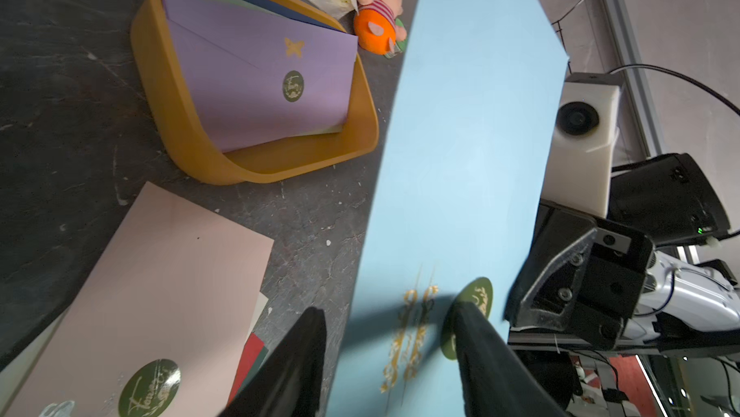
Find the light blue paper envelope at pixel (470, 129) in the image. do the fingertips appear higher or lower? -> In the image, the fingertips appear lower than the light blue paper envelope at pixel (470, 129).
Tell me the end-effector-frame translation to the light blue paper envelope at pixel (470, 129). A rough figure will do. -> It's 2cm to the right, 6cm up and 2cm forward in the gripper's frame.
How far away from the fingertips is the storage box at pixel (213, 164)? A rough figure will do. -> That's about 16cm.
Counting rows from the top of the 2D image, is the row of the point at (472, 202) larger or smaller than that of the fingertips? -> The row number is smaller for the point at (472, 202).
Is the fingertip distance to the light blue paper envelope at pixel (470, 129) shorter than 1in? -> no
